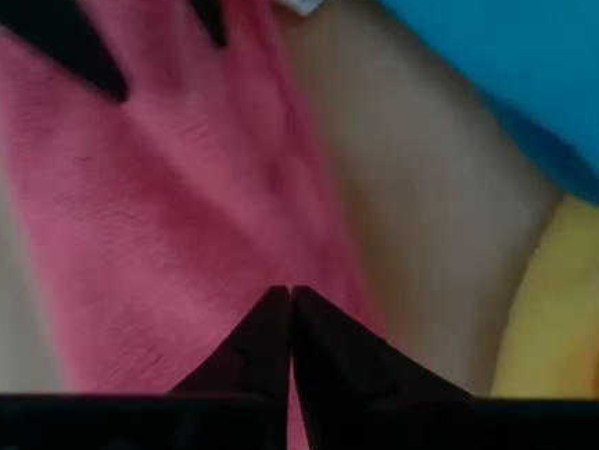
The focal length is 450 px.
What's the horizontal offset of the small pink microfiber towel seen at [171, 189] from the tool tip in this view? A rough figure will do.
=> The left/right displacement of the small pink microfiber towel seen at [171, 189] relative to the tool tip is 4 centimetres left.
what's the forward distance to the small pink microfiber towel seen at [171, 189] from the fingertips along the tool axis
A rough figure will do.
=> In the gripper's forward direction, the gap from the tips to the small pink microfiber towel seen at [171, 189] measures 4 centimetres.
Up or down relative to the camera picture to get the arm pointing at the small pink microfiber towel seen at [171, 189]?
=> For pointing at the small pink microfiber towel seen at [171, 189], the required shift in the wrist image is up.
